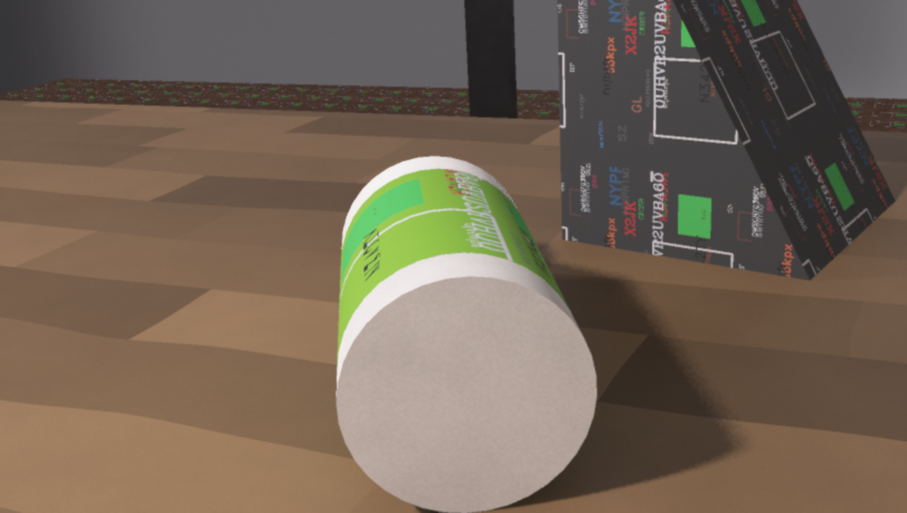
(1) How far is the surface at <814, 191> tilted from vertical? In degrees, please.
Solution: 29 deg
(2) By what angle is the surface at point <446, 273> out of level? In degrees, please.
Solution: 4 deg
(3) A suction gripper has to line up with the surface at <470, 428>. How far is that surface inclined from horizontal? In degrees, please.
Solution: 90 deg
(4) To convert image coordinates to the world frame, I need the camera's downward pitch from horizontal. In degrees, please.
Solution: 19 deg
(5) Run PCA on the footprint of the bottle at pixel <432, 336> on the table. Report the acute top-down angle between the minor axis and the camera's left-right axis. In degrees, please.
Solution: 4 deg
